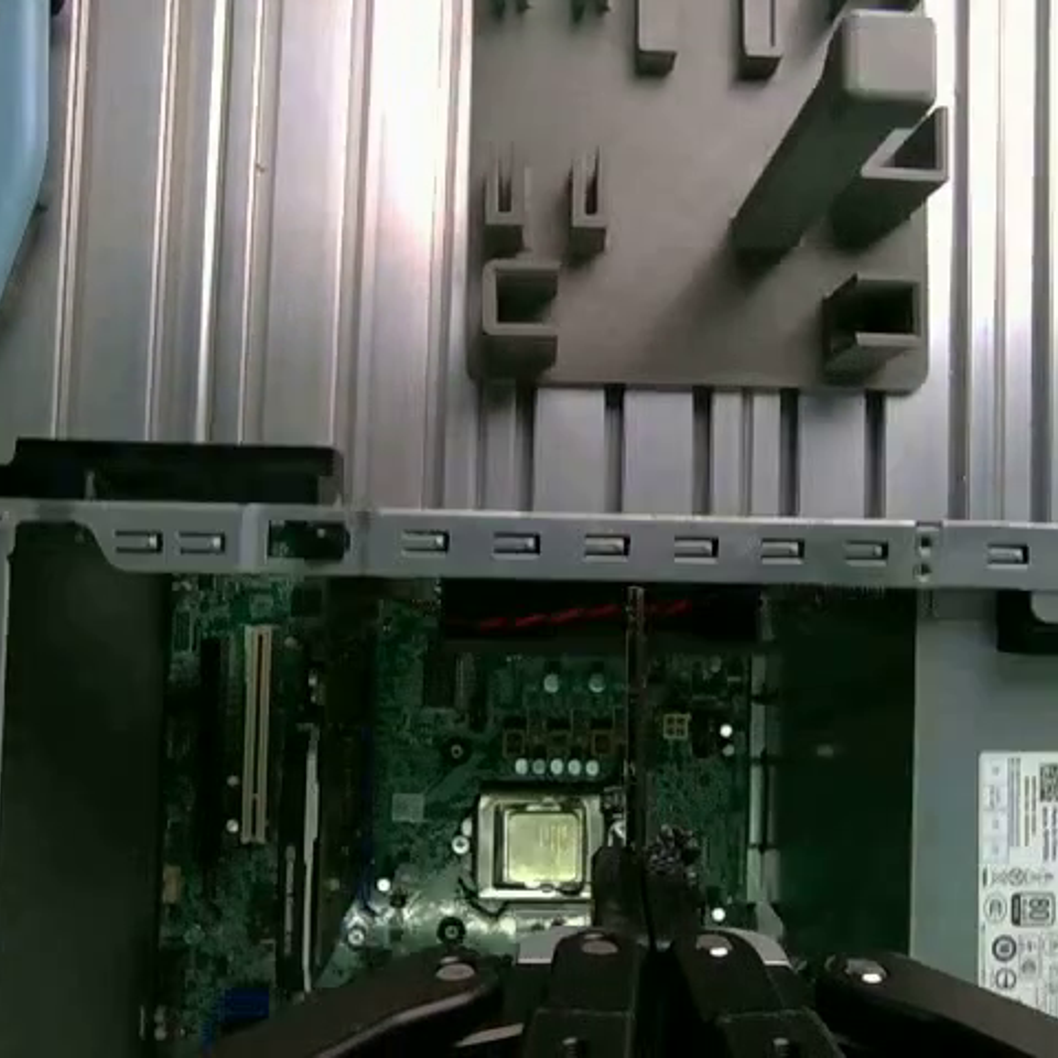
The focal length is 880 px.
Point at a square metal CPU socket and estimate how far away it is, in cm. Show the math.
Pixel: (538, 836)
Edge pixels: (538, 787), (538, 898)
Apparent size = 898 - 787 = 111 px
Actual size ≈ 4.6 cm
Depth = focal length · actual size / apparent size = 880 · 4.6 / 111 = 36.5 cm
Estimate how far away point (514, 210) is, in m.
0.361
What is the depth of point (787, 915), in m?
0.344
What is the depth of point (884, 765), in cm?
25.3
